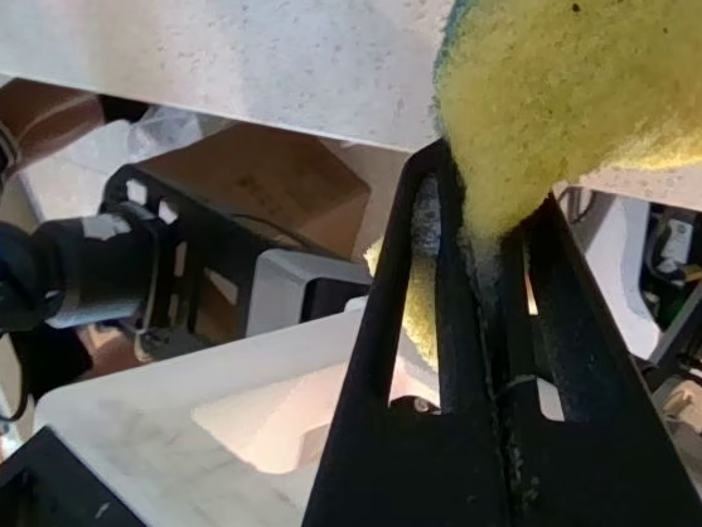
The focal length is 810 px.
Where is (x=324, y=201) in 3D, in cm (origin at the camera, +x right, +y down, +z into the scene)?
(-5.8, -14.2, 182.2)

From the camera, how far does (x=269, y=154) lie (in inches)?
72.19

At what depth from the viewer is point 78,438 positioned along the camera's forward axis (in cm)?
33.6

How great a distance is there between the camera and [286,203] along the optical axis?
1782 mm

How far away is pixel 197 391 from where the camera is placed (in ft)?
1.26

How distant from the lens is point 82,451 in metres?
0.33

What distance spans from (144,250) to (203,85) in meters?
0.18

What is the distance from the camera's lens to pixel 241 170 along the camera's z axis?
1.79 m

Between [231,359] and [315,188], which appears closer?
[231,359]

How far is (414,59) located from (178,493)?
0.22 meters

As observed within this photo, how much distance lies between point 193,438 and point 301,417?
8.5cm

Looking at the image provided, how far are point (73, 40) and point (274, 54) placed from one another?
259mm

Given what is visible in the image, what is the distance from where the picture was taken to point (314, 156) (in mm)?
1892

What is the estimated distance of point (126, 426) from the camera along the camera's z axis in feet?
1.14

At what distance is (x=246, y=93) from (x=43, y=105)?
1.81 meters

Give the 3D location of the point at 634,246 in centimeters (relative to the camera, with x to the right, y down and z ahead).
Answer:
(40.0, -2.5, 112.9)

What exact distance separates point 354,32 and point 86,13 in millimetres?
293

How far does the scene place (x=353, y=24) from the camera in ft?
1.36

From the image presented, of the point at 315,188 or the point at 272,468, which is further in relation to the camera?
the point at 315,188

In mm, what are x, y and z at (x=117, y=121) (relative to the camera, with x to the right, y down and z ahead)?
(-697, -428, 2450)
